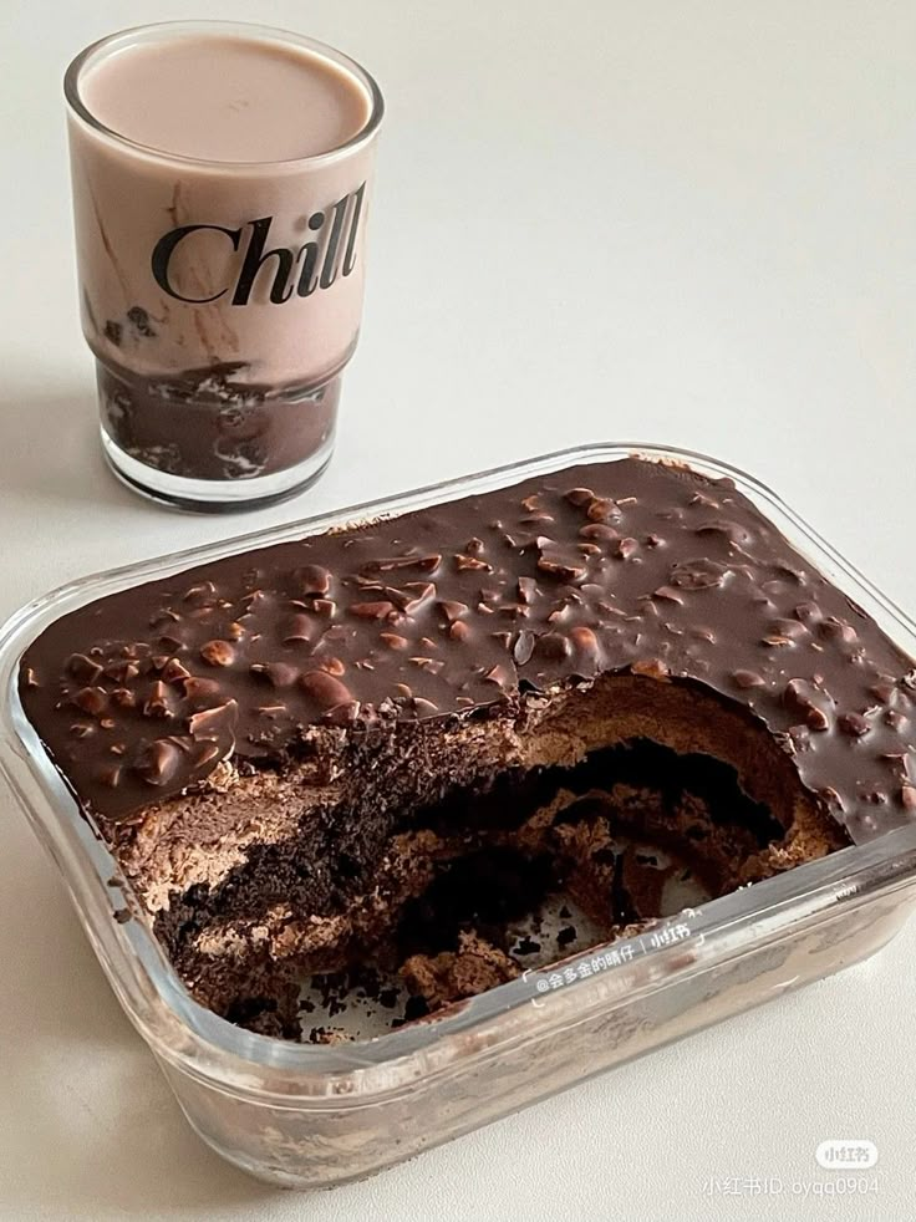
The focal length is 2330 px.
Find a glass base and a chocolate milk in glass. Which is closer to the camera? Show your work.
Glass base: at (214, 488), depth ≈ 58.0 cm
Chocolate milk in glass: at (219, 250), depth ≈ 52.7 cm
Compare the depths: 52.7 < 58.0
Answer: chocolate milk in glass
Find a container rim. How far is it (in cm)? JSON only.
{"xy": [228, 30], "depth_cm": 55.8}
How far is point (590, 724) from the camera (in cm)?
50.8
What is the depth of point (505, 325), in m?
0.670
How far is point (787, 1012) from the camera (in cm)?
50.3
